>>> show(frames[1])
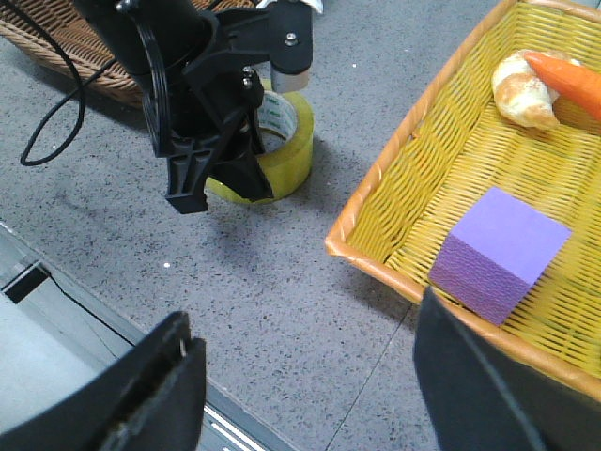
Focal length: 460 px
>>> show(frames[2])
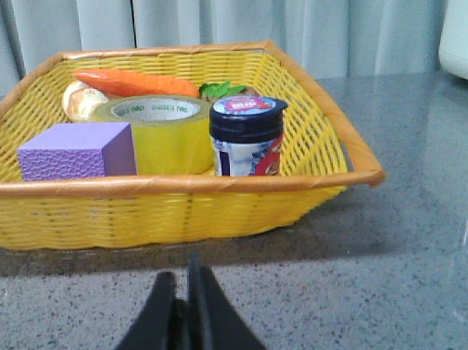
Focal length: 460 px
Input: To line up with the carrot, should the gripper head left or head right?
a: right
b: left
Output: b
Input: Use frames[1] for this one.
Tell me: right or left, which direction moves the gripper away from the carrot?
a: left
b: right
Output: a
